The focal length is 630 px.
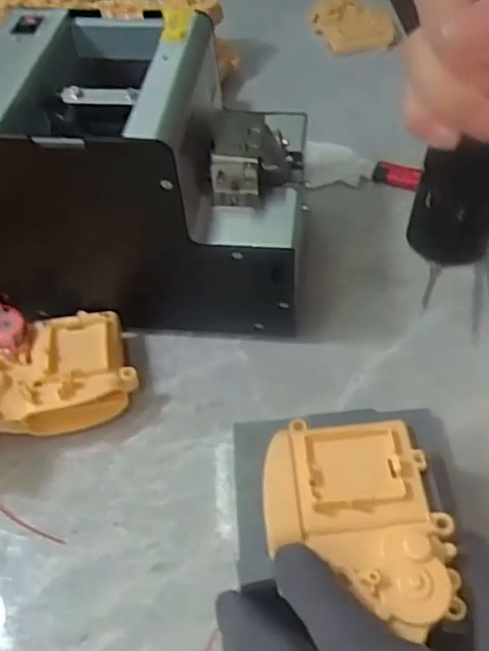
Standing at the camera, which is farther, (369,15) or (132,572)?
(369,15)

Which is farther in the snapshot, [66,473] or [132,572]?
[66,473]

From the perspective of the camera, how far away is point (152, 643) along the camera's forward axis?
0.956ft

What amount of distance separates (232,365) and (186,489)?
8.2cm

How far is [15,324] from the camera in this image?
360 mm

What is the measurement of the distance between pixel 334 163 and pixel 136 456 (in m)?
0.272

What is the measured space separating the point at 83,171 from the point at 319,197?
0.631ft

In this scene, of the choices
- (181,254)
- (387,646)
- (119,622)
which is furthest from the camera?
(181,254)

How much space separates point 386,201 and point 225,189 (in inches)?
6.30

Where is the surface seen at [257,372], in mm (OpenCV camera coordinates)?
(8, 28, 378)

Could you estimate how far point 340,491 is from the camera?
0.881ft

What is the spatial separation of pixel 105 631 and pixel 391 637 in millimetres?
139

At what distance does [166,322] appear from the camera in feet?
1.296

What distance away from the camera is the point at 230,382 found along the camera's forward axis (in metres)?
0.376

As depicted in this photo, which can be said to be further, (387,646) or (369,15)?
(369,15)

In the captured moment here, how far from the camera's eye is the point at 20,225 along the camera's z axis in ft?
1.202

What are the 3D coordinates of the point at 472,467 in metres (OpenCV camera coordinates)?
(0.121, 0.075, 0.329)

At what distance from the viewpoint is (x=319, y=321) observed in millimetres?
399

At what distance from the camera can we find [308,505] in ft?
0.871

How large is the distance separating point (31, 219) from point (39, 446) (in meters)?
0.129

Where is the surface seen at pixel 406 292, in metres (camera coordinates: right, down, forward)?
(0.106, -0.022, 0.405)

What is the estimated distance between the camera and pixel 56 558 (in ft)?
1.040

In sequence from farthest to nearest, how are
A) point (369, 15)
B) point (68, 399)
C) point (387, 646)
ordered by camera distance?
point (369, 15) > point (68, 399) > point (387, 646)
